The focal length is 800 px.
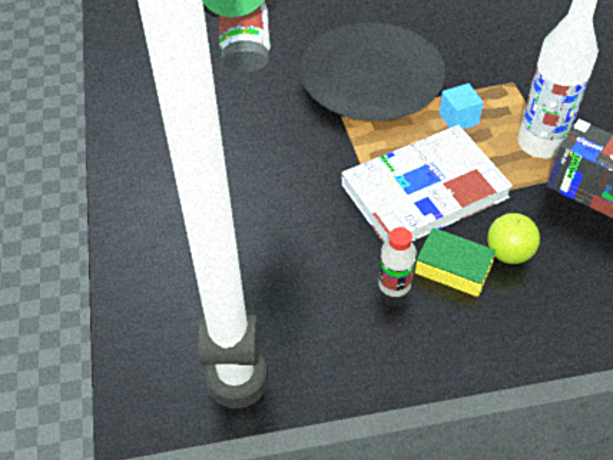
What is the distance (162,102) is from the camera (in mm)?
642

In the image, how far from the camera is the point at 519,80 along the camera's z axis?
1.355m

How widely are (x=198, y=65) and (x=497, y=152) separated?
0.749m

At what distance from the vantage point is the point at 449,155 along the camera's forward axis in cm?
121.6

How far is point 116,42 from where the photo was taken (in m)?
1.433

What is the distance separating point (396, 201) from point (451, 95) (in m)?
0.225

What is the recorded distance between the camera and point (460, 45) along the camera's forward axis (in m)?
1.414

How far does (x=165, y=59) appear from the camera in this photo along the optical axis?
0.601m

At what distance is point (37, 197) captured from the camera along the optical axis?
7.695 ft

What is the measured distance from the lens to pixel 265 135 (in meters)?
1.287

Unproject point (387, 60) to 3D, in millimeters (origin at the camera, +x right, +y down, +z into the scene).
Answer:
(140, -292, 1385)

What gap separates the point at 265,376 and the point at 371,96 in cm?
55.2

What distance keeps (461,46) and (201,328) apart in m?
0.773

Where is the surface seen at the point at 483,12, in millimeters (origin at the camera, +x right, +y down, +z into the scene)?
(325, -400, 1470)

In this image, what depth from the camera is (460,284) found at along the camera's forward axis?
1.086m

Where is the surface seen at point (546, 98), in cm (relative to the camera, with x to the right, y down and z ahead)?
(35.0, -19.2, 115.8)
